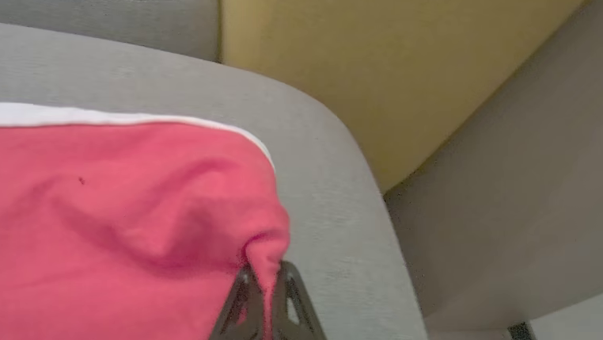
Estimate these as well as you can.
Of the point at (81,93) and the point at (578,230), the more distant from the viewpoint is the point at (578,230).
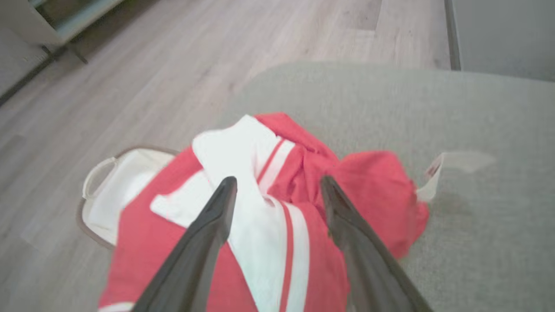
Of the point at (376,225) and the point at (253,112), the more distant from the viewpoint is the point at (253,112).
